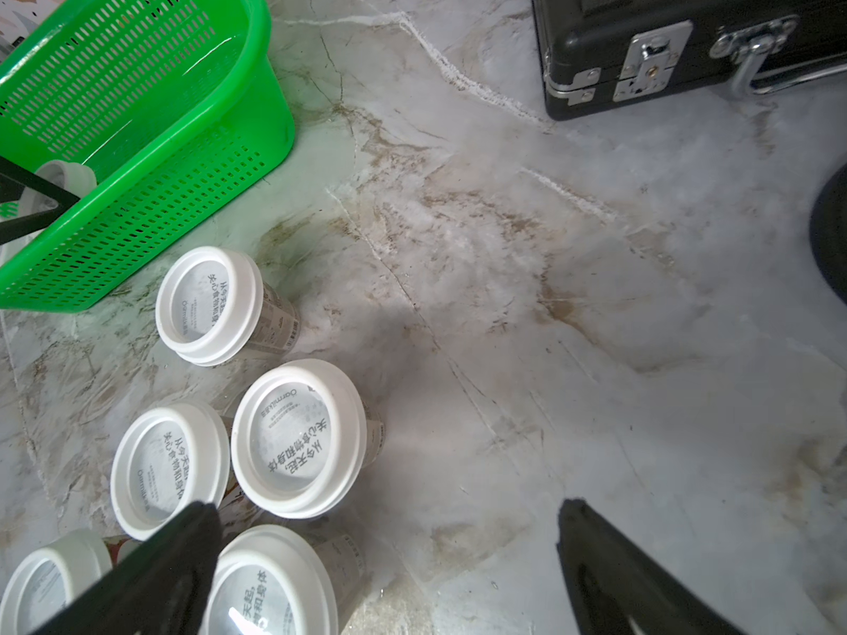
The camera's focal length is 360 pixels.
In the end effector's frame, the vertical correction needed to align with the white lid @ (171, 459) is 7.2 cm down.
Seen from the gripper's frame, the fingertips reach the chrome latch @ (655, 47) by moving 14.3 cm right, 12.3 cm up and 17.1 cm forward.
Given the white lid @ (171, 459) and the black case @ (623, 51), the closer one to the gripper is the white lid.
